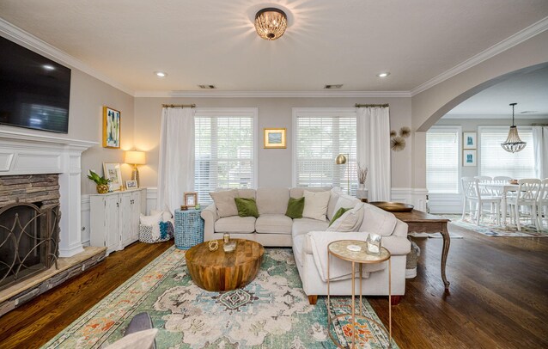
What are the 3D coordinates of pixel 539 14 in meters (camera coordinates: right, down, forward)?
(2.51, -1.51, 2.09)

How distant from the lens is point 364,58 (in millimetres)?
2951

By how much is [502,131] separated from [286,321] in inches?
315

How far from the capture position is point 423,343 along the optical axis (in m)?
1.65

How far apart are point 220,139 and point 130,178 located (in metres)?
1.84

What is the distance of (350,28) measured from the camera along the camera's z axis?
232 cm

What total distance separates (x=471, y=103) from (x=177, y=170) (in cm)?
664

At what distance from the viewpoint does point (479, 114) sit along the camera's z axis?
616 centimetres

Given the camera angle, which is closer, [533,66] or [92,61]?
[533,66]

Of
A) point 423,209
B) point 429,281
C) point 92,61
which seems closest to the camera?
point 429,281

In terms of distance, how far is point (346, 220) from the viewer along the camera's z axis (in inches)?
86.9

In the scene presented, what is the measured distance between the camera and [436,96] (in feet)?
12.1

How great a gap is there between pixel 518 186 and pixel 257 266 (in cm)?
580

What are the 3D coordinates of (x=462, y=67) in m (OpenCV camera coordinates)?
(2.67, -1.51, 3.15)

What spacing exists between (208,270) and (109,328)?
0.84 metres

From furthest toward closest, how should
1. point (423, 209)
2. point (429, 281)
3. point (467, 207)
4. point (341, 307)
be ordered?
point (467, 207), point (423, 209), point (429, 281), point (341, 307)

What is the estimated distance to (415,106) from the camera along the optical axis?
13.9 ft

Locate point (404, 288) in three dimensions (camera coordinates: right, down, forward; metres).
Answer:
(1.33, 1.16, 2.26)

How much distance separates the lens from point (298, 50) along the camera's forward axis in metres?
2.75

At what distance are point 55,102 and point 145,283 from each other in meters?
2.44

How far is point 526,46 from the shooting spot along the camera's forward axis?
2.40 m

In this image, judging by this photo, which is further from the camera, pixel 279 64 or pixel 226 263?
pixel 279 64
